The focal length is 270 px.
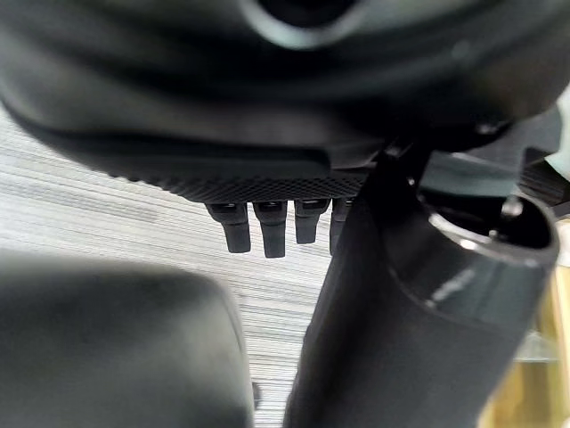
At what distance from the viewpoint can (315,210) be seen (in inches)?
5.48

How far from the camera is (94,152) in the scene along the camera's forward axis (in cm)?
6.1

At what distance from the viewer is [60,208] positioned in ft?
1.62

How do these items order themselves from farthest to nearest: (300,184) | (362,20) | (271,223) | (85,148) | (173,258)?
1. (173,258)
2. (271,223)
3. (300,184)
4. (85,148)
5. (362,20)

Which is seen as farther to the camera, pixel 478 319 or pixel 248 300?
pixel 248 300

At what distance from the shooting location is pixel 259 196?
9.7 cm

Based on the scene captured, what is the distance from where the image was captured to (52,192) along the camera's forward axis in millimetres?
492

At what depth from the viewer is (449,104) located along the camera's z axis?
0.05 metres

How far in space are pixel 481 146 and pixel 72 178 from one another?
640 millimetres

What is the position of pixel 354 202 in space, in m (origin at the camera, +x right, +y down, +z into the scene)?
(0.014, -0.006, 0.068)

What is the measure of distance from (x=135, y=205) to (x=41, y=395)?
450 mm

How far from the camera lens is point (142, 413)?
161mm

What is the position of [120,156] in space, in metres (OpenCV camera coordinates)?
(-0.041, -0.016, 0.063)

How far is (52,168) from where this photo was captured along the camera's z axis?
0.49 meters

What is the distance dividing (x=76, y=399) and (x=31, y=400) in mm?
19

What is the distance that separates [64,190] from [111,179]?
7.8 cm

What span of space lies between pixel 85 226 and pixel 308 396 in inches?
22.93

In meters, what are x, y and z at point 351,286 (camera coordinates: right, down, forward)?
(0.013, 0.014, 0.063)

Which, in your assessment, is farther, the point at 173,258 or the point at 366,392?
the point at 173,258

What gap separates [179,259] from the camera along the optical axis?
0.54 meters

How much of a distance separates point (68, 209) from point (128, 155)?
575mm

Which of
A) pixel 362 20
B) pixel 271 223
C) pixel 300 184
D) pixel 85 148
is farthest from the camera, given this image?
pixel 271 223
